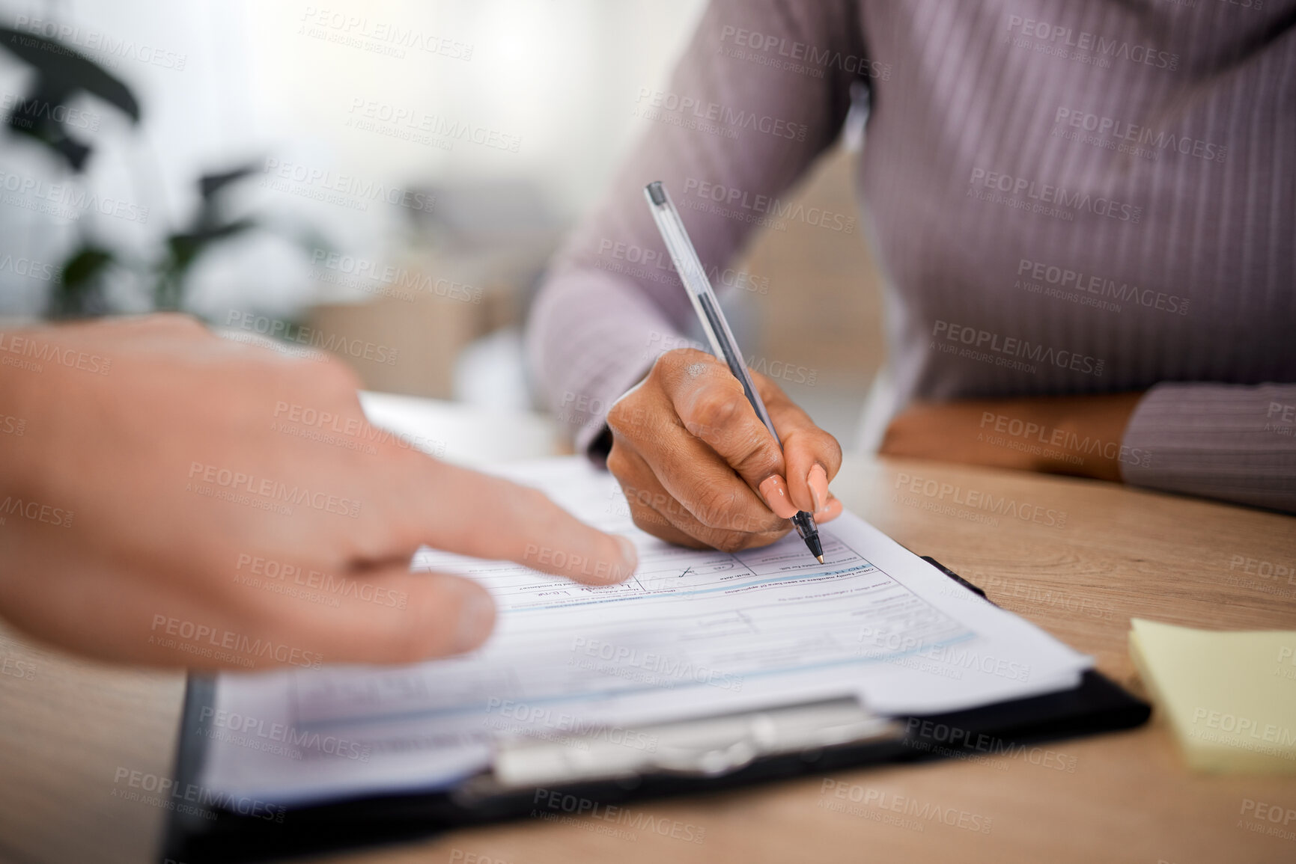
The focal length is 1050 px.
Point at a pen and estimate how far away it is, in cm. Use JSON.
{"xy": [717, 324], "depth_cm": 36.0}
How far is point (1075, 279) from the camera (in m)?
0.491
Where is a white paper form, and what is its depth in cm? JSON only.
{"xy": [638, 658], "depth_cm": 25.4}
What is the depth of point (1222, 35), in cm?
46.2
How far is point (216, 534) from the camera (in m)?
0.207
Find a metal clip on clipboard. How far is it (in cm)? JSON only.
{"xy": [682, 745], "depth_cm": 22.0}
